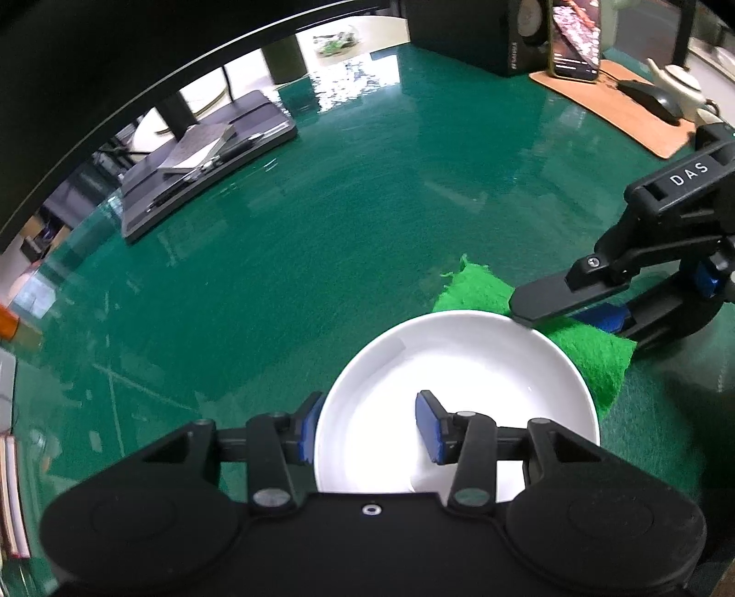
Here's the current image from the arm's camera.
Input: What depth does the camera see the surface at (532,154) at?
Output: 0.258 m.
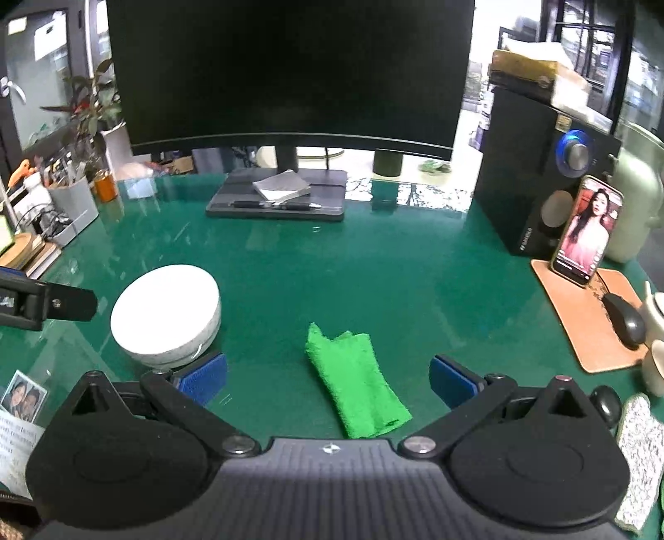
Input: What depth does the camera see the surface at (301,341) at?
Output: 0.302 m.
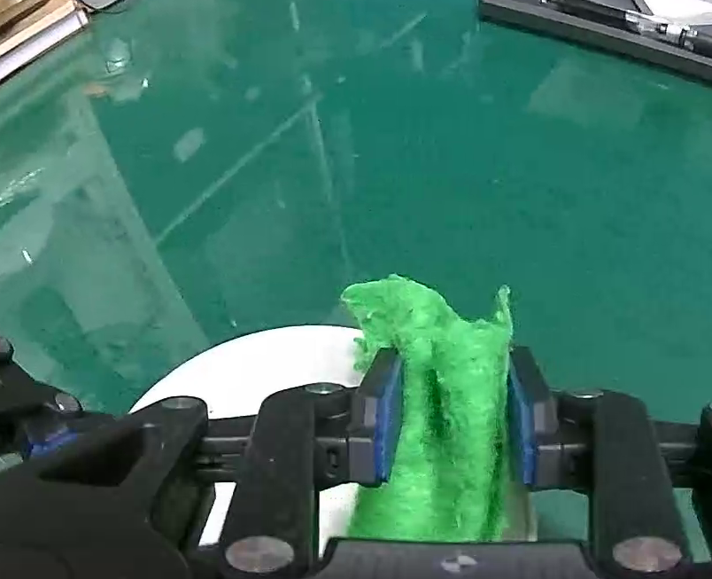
Input: What depth does the camera see the surface at (24,8) at?
Output: 0.428 m.
